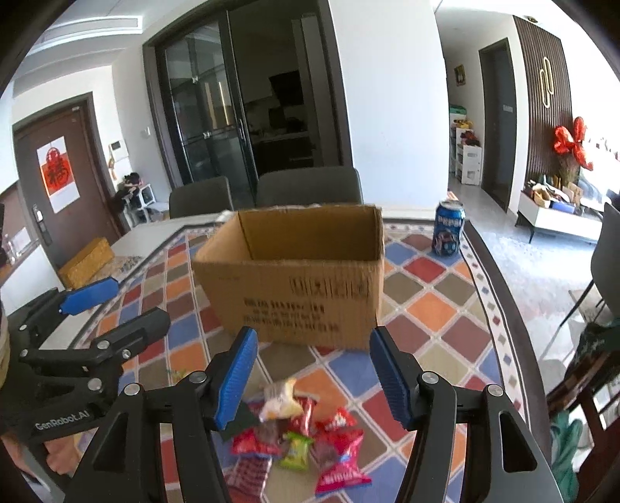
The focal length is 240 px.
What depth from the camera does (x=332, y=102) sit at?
3.950 feet

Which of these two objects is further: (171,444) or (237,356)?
(171,444)

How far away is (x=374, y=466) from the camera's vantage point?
0.596 ft

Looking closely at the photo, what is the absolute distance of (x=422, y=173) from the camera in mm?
1265

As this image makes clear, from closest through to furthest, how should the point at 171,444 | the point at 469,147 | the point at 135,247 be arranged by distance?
the point at 171,444 < the point at 135,247 < the point at 469,147

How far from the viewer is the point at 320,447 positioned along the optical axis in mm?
202

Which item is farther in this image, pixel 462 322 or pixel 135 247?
pixel 135 247

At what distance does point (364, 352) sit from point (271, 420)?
153 mm

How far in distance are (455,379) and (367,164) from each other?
1.33 metres

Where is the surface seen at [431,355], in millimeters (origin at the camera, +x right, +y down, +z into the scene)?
(160, 121, 282)

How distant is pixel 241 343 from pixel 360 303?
16.6 cm

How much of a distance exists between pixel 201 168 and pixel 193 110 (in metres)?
0.53

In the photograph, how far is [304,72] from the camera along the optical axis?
123.5 cm

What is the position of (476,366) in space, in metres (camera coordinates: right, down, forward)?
(0.221, 0.136, 0.248)

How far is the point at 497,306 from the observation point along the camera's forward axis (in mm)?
316

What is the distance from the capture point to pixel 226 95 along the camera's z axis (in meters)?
1.32

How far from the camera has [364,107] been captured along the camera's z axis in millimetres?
1110

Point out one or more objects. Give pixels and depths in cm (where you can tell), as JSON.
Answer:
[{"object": "dining table", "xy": [438, 305], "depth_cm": 35.0}, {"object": "brown entrance door", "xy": [58, 181]}]
